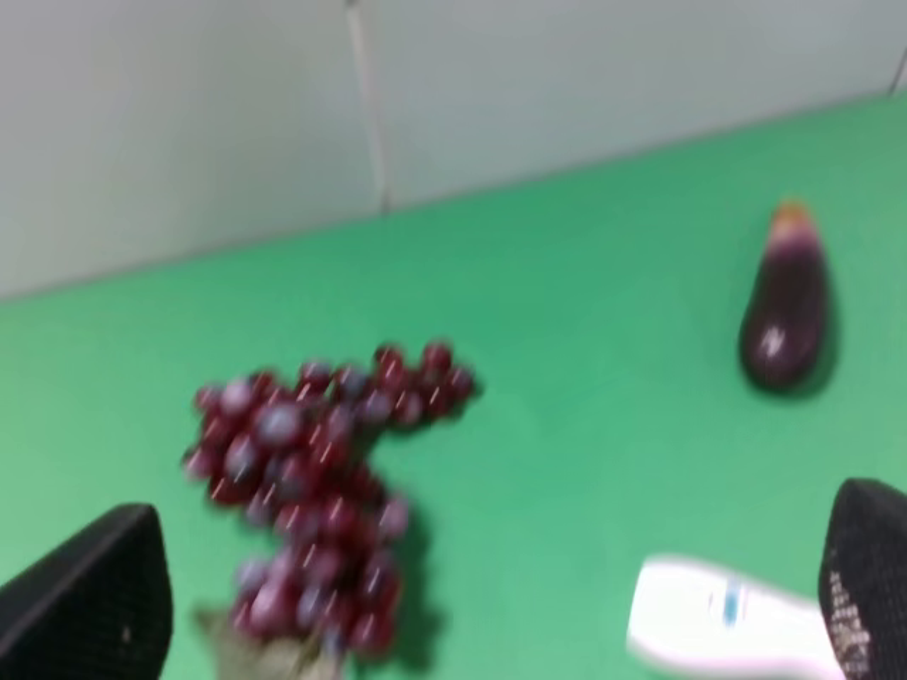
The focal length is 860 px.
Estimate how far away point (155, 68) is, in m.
0.425
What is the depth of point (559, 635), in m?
0.328
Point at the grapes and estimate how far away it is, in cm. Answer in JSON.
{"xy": [305, 483], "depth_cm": 32.5}
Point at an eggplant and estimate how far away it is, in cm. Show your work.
Position in the image: (782, 303)
Edge pixels: (753, 288), (829, 310)
Size in pixels = sqrt((829 - 753)^2 + (310 - 288)^2) = 79 px
Actual size: about 3.5 cm
Distance = focal length * actual size / size in pixels = 860 * 3.5 / 79 = 38.1 cm
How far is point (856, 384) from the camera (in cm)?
39.7
